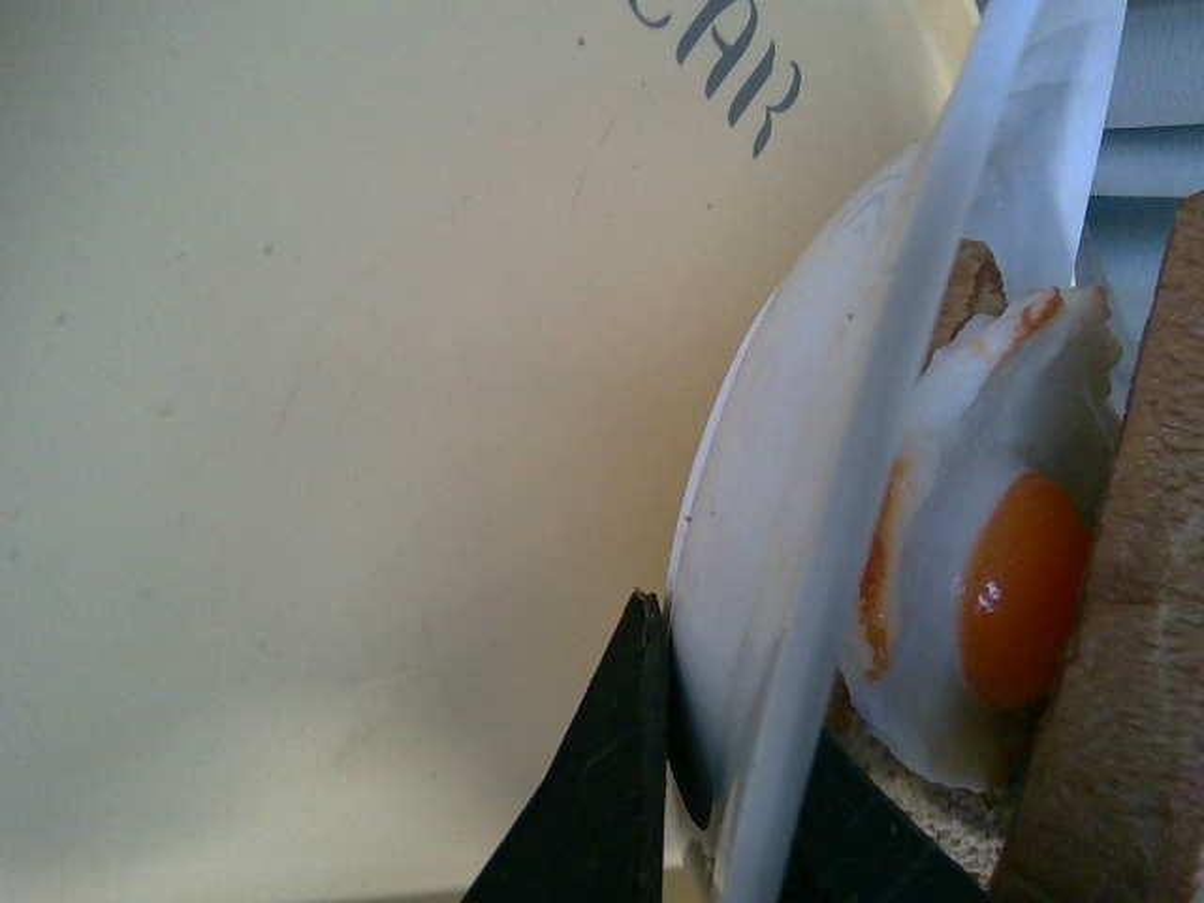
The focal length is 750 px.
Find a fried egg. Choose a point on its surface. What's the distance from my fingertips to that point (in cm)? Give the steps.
Where the fingertips would meet: pixel (667, 619), depth ≈ 10.2 cm
Fried egg: pixel (950, 659), depth ≈ 10.5 cm
Ahead = object depth - fingertip depth = 10.5 - 10.2 = 0.3 cm
Right of the fingertips ≈ 4.0 cm
Down from the fingertips ≈ 0.7 cm
Distance = sqrt(ahead^2 + right^2 + down^2) = sqrt(0.3^2 + 4.0^2 + 0.7^2) = 4.1 cm
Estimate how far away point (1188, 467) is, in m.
0.089
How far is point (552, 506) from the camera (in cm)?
11.4
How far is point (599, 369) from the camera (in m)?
0.117
